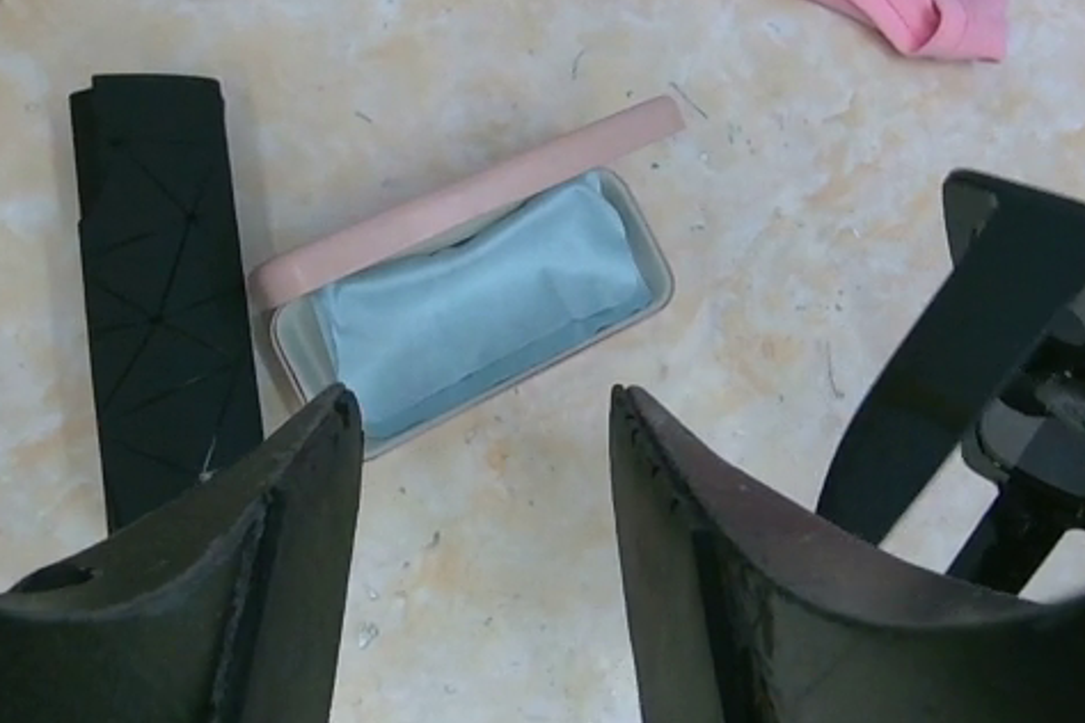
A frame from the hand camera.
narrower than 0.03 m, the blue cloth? no
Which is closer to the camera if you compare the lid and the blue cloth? the lid
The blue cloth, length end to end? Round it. 0.13 m
